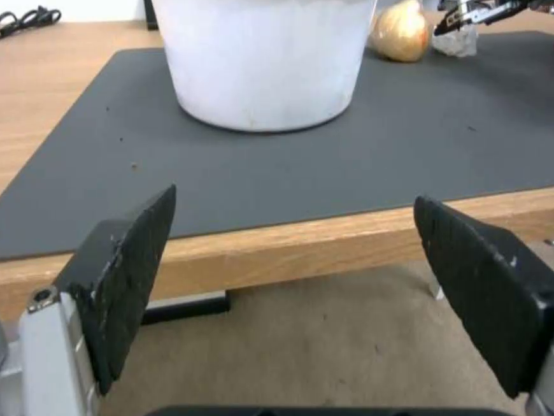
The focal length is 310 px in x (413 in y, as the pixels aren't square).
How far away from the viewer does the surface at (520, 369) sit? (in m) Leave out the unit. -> 0.080
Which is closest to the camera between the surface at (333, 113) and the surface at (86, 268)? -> surface at (86, 268)
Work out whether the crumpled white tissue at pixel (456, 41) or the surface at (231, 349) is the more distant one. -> surface at (231, 349)
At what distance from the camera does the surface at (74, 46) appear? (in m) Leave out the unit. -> 0.536
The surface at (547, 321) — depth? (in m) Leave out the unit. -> 0.074
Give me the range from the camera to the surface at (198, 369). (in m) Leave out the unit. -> 1.014
